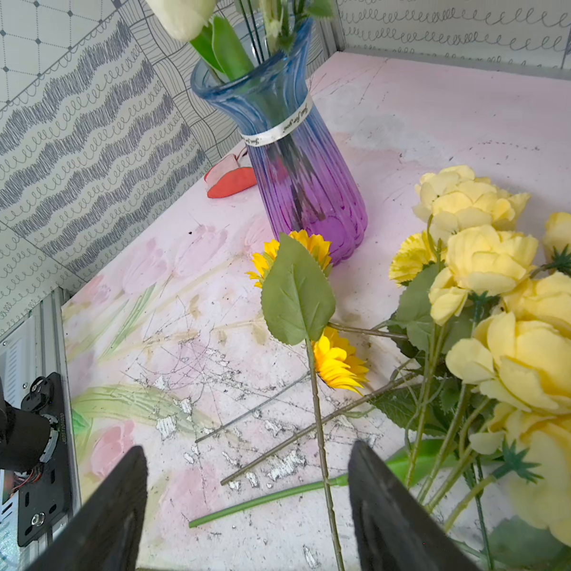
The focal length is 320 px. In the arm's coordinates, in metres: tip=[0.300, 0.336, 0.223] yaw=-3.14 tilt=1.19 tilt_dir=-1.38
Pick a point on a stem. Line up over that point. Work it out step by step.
Stem: pixel (325, 472)
Where the gripper would land: (358, 524)
Gap right in the picture ≈ -0.011 m
Gap up in the picture ≈ 0.026 m
Picture right, in the arm's axes = (cos(yaw), sin(yaw)) = (cos(-3.14), sin(-3.14)) = (-1.000, -0.002)
Picture up, in the arm's axes = (-sin(yaw), cos(yaw)) = (0.002, -1.000)
Move = gap right × picture right + gap up × picture up = -0.011 × (-1.000, -0.002) + 0.026 × (0.002, -1.000) = (0.011, -0.026) m
New position = tip + move = (0.300, 0.336) + (0.011, -0.026) = (0.311, 0.310) m
Distance to move = √(0.011² + (-0.026)²) = 0.028 m
Lined up before moving (within 0.02 m)? 0.028 ≥ 0.02, so no
